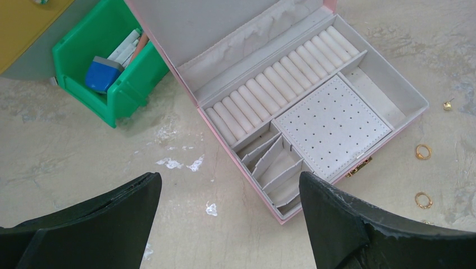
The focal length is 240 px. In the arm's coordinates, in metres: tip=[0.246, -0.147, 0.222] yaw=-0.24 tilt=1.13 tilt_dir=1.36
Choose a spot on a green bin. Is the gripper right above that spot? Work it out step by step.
Green bin: pixel (93, 39)
Where the gripper would land: (243, 196)
Gap right in the image ≈ -0.227 m
Gap up in the image ≈ 0.230 m
Image right, in the arm's axes = (cos(yaw), sin(yaw)) = (cos(-0.24), sin(-0.24)) = (0.971, -0.238)
Image up, in the arm's axes = (-sin(yaw), cos(yaw)) = (0.238, 0.971)
Move = gap right × image right + gap up × image up = -0.227 × (0.971, -0.238) + 0.230 × (0.238, 0.971) = (-0.166, 0.277) m
Goal = tip + move = (0.246, -0.147) + (-0.166, 0.277) = (0.080, 0.130) m
Length of the move = √((-0.166)² + 0.277²) = 0.323 m
Lined up (within 0.02 m)? 0.323 ≥ 0.02, so no
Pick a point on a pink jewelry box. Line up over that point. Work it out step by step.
Pink jewelry box: pixel (352, 103)
Where the gripper would land: (243, 196)
Gap right in the image ≈ 0.139 m
Gap up in the image ≈ 0.107 m
Image right, in the arm's axes = (cos(yaw), sin(yaw)) = (cos(-0.24), sin(-0.24)) = (0.971, -0.238)
Image up, in the arm's axes = (-sin(yaw), cos(yaw)) = (0.238, 0.971)
Move = gap right × image right + gap up × image up = 0.139 × (0.971, -0.238) + 0.107 × (0.238, 0.971) = (0.160, 0.071) m
Goal = tip + move = (0.246, -0.147) + (0.160, 0.071) = (0.406, -0.076) m
Length of the move = √(0.160² + 0.071²) = 0.175 m
Already lined up (within 0.02 m)? 0.175 ≥ 0.02, so no
